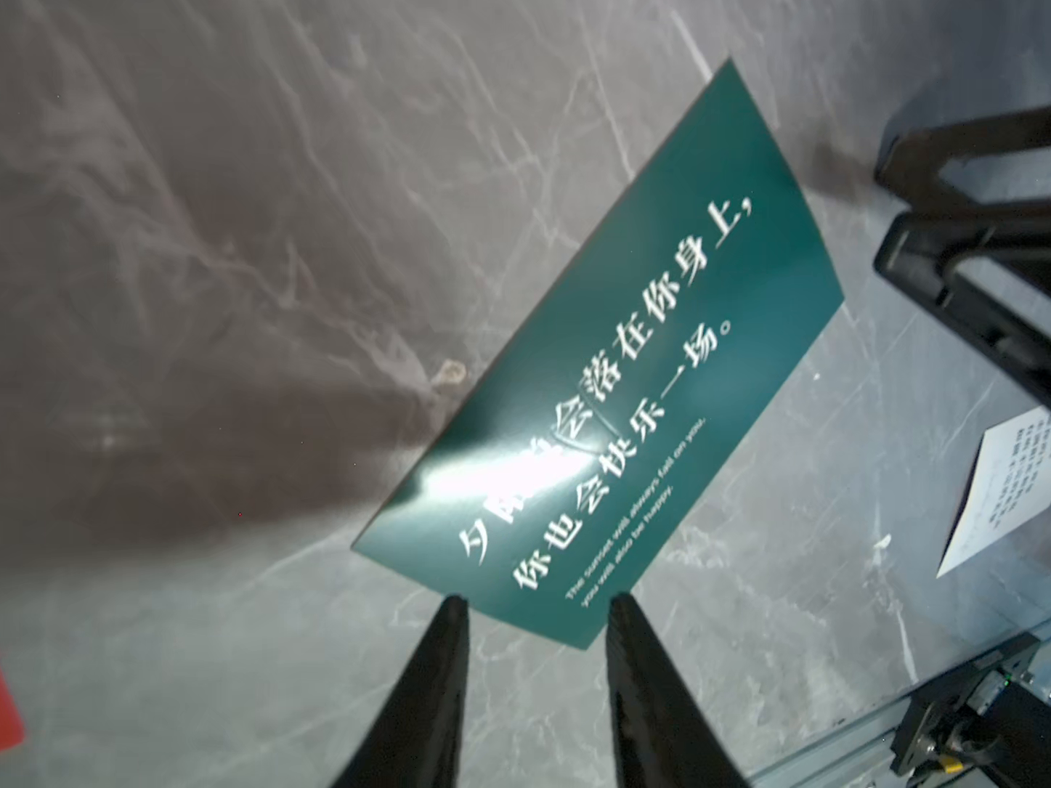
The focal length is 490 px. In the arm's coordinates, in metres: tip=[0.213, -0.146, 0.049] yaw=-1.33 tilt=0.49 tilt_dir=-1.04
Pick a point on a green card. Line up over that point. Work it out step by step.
Green card: at (535, 510)
Where the gripper would land: (477, 508)
Offset right in the image ≈ 0.017 m
Offset up in the image ≈ -0.006 m
Image right, in the arm's axes = (cos(yaw), sin(yaw)) = (cos(-1.33), sin(-1.33)) = (0.238, -0.971)
Image up, in the arm's axes = (-sin(yaw), cos(yaw)) = (0.971, 0.238)
Move = offset right × image right + offset up × image up = 0.017 × (0.238, -0.971) + (-0.006) × (0.971, 0.238) = (-0.002, -0.018) m
New position = tip + move = (0.213, -0.146) + (-0.002, -0.018) = (0.211, -0.164) m
Length of the move = √((-0.002)² + (-0.018)²) = 0.018 m
Lined up before moving (within 0.02 m)? 0.018 < 0.02, so yes
